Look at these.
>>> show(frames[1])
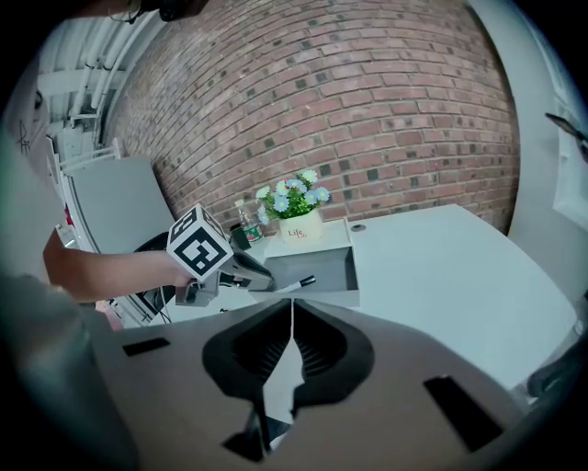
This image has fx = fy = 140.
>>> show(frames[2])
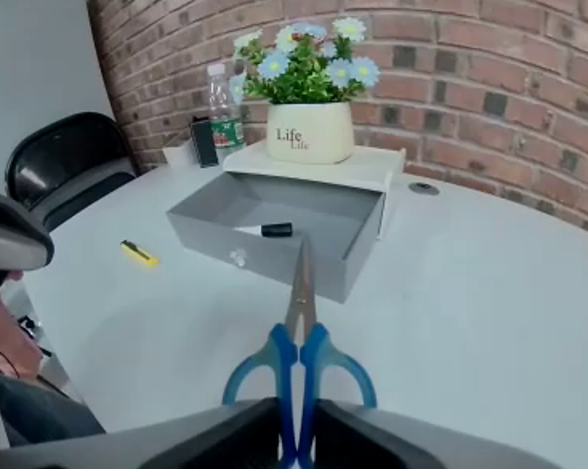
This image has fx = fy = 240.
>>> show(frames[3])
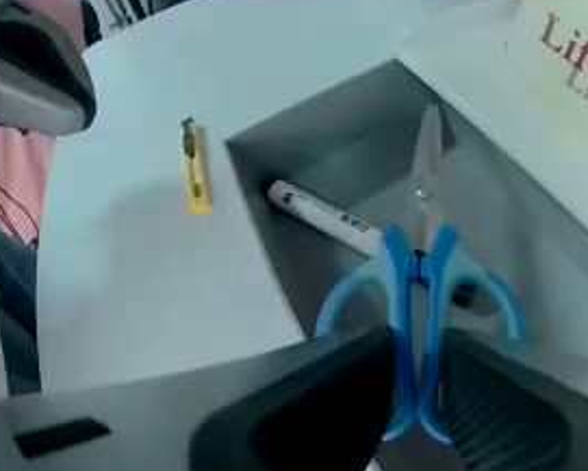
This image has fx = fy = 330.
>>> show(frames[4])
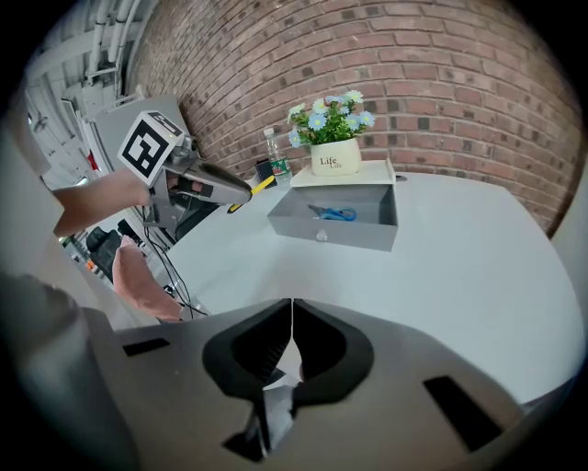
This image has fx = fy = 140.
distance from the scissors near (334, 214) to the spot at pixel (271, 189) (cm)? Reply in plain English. Measured point to point, the scissors near (334, 214) and the spot at pixel (271, 189) are 40.7 cm apart.
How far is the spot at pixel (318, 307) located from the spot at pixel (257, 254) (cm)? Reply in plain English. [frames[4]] Between the spot at pixel (318, 307) and the spot at pixel (257, 254), the distance is 24.5 cm.
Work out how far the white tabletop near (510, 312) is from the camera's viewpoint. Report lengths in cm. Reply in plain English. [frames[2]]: Seen from the camera, the white tabletop near (510, 312) lies at a depth of 18.6 cm.
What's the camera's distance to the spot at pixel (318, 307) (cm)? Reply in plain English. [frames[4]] The spot at pixel (318, 307) has a depth from the camera of 9.4 cm.
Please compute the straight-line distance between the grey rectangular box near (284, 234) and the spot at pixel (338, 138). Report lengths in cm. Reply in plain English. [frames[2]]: The estimated distance from the spot at pixel (338, 138) to the grey rectangular box near (284, 234) is 14.7 cm.
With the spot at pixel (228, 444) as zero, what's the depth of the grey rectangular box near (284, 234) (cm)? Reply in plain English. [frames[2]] The range offset of the grey rectangular box near (284, 234) beyond the spot at pixel (228, 444) is 24.1 cm.
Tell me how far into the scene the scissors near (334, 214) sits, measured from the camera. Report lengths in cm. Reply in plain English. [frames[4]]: The camera is separated from the scissors near (334, 214) by 27.0 cm.
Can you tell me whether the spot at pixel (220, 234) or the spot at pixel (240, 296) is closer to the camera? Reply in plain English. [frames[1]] Of the two, the spot at pixel (220, 234) and the spot at pixel (240, 296), the one nearest the camera is the spot at pixel (220, 234).
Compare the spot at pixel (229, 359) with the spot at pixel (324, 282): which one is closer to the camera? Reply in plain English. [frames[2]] Of the two, the spot at pixel (229, 359) and the spot at pixel (324, 282), the one nearest the camera is the spot at pixel (229, 359).
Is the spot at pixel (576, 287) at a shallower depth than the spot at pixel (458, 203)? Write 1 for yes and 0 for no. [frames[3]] 1
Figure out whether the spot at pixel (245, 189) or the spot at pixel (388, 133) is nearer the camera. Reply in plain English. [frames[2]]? The nearer to the camera, of the spot at pixel (388, 133) and the spot at pixel (245, 189), is the spot at pixel (245, 189).
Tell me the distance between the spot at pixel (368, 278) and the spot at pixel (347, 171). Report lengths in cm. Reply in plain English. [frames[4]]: The straight-line distance between the spot at pixel (368, 278) and the spot at pixel (347, 171) is 25.1 cm.
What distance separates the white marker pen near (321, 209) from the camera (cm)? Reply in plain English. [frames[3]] The photo places the white marker pen near (321, 209) at a depth of 18.8 cm.
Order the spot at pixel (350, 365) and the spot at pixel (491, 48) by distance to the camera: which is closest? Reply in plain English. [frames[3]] Between the spot at pixel (350, 365) and the spot at pixel (491, 48), the one closer to the camera is the spot at pixel (350, 365).
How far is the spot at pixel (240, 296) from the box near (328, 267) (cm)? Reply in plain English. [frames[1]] As the crow flies, the spot at pixel (240, 296) to the box near (328, 267) is 26.3 cm.
